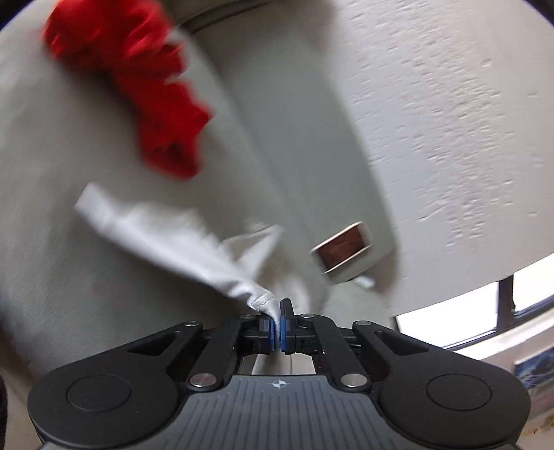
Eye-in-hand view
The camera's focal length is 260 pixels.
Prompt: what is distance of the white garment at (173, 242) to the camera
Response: 6.0in.

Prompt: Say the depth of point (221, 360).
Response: 2.7in.

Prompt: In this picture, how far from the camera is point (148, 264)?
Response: 8.5in.

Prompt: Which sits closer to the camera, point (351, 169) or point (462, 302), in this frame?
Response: Point (351, 169).

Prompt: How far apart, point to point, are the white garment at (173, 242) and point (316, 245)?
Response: 22.0in.

